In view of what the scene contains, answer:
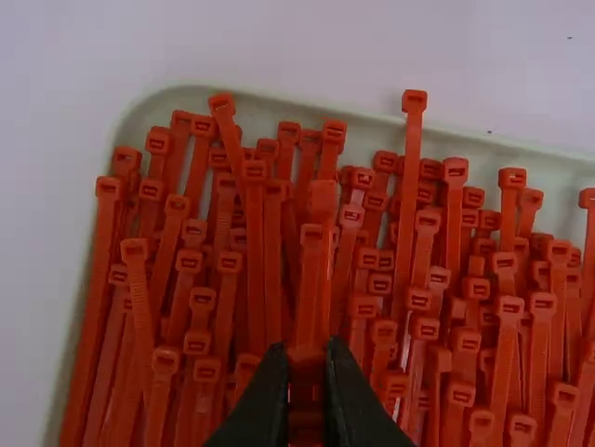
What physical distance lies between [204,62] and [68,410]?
0.483 ft

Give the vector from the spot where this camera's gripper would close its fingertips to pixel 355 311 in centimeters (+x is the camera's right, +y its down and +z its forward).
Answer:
(1.8, -0.4, 3.8)

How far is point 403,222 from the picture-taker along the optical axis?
14.2 centimetres

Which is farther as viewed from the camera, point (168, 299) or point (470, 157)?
point (470, 157)

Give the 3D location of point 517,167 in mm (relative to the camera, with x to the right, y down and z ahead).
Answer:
(92, -26, 156)

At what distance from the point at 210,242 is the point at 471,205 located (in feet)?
0.357

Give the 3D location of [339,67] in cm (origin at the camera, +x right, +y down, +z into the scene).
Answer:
(1.5, -7.0, 15.9)

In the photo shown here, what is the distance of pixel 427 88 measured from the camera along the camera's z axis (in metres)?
0.160

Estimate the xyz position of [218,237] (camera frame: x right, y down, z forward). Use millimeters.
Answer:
(-34, 4, 140)

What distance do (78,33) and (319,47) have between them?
0.338 feet

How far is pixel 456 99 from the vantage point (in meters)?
0.160

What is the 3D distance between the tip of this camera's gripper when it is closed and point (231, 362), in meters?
0.051

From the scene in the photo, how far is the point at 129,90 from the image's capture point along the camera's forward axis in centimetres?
15.2

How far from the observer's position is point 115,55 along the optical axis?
0.153m

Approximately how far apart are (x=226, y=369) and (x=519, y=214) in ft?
0.438

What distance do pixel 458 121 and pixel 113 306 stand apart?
0.529 feet

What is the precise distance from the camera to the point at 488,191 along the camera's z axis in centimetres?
15.7

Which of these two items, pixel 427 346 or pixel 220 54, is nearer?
pixel 427 346

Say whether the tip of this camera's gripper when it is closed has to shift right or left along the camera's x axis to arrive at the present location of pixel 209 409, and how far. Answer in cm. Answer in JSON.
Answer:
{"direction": "left", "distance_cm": 3.5}

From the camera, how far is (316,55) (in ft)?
0.520

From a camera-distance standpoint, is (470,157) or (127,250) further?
(470,157)

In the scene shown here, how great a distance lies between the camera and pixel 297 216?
144mm

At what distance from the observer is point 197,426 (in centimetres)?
12.8

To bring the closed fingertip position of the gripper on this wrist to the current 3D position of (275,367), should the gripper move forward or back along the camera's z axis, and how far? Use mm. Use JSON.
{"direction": "back", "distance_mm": 20}

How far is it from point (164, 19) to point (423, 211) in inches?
5.40
